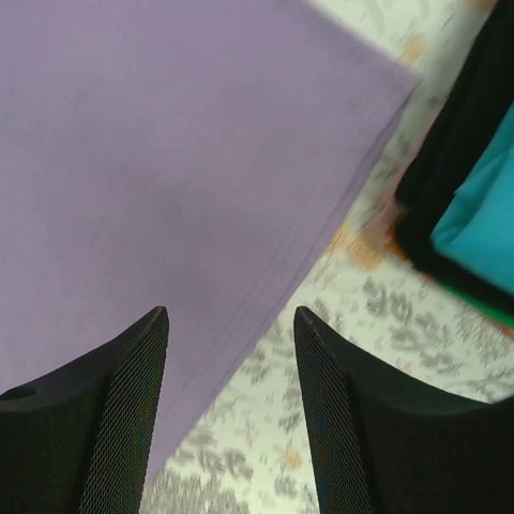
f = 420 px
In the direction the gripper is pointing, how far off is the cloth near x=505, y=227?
6.2 cm
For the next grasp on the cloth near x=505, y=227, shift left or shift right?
right
